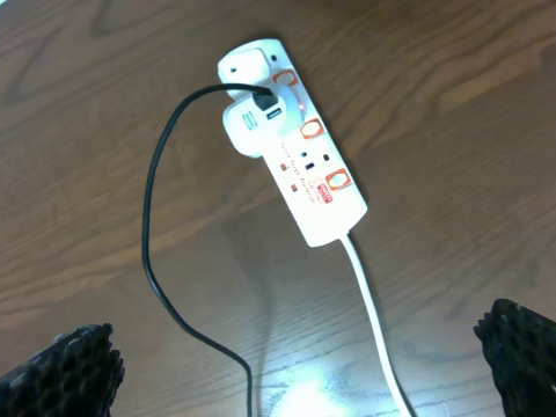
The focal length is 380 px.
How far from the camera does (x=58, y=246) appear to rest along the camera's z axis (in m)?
0.428

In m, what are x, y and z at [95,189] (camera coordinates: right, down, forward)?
(-0.203, -0.021, 0.419)

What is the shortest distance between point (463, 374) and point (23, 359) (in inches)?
18.83

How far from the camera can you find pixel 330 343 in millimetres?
372

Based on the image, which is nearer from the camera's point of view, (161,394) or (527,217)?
(527,217)

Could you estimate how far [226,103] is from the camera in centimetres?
39.1

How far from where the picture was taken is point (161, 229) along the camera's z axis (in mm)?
405

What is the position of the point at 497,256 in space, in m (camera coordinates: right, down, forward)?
(0.203, 0.045, 0.343)

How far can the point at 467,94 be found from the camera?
347 mm

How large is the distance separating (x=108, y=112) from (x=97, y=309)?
8.62 inches

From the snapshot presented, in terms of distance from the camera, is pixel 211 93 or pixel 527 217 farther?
pixel 211 93

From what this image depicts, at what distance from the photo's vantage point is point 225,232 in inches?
15.42

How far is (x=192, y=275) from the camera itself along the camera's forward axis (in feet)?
1.307

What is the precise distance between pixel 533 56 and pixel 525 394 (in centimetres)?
36.3

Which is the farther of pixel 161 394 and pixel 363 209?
pixel 161 394

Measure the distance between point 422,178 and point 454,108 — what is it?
0.073 meters

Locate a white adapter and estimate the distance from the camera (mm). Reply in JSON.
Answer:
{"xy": [248, 122], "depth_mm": 326}

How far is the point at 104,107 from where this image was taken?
1.367 feet
